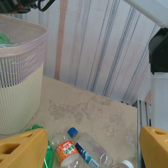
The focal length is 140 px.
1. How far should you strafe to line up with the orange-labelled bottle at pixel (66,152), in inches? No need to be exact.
Left by 3 in
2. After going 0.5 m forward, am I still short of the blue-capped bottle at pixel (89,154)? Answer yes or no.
No
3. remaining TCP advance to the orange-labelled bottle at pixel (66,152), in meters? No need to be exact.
0.18 m
